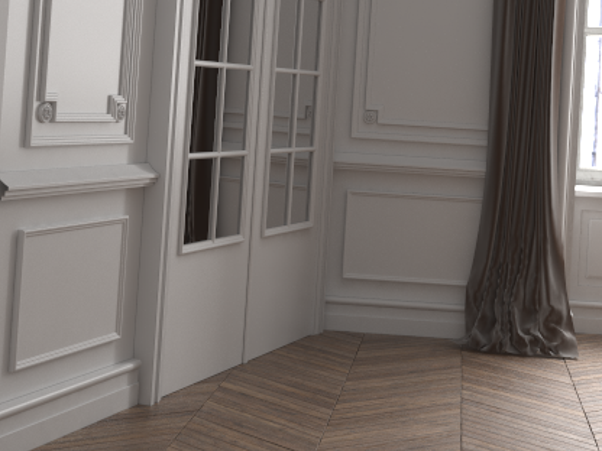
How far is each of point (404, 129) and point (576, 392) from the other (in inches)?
60.3

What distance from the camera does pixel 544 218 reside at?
570 cm

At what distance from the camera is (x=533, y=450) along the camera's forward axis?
13.6 feet

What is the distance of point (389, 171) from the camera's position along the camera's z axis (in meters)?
5.88

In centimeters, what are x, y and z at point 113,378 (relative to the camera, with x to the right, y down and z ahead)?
(-61, 49, 435)

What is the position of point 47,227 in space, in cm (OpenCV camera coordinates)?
(-75, 0, 391)

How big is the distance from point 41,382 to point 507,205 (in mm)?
2499

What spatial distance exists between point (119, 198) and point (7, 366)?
28.1 inches

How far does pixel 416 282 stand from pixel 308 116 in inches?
37.4

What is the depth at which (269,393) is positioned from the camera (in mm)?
4742

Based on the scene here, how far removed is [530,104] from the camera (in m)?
5.70

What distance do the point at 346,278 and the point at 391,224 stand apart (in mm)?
321

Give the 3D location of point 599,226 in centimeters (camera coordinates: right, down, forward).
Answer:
(145, 1, 616)

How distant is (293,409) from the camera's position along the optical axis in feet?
14.9

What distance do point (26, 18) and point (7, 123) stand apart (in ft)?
1.02

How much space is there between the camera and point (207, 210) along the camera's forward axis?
480 centimetres

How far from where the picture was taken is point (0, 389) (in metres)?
3.83

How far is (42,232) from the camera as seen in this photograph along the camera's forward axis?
3.90 metres
